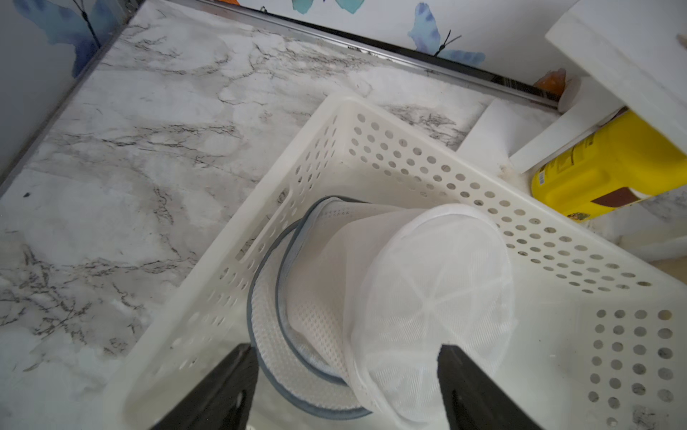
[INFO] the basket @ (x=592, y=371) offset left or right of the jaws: 25 centimetres right
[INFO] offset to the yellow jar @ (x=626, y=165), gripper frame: 23 centimetres right, 4 centimetres up, 13 centimetres forward
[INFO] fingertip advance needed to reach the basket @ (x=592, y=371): 9 centimetres
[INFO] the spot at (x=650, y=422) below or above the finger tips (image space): below
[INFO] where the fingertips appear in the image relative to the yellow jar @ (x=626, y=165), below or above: below
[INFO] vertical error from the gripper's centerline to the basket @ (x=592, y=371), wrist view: 15 centimetres down
